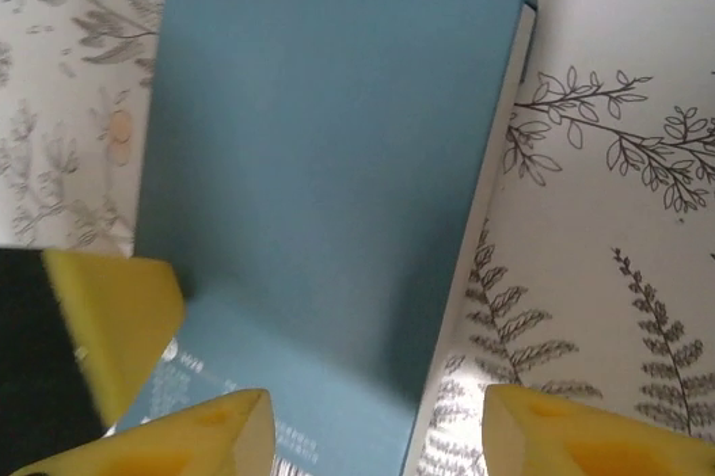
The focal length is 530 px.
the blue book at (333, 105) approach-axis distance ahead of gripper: 4.1 centimeters
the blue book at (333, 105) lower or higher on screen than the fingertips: higher
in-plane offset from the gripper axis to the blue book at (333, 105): left by 0.9 centimeters / up by 4.5 centimeters
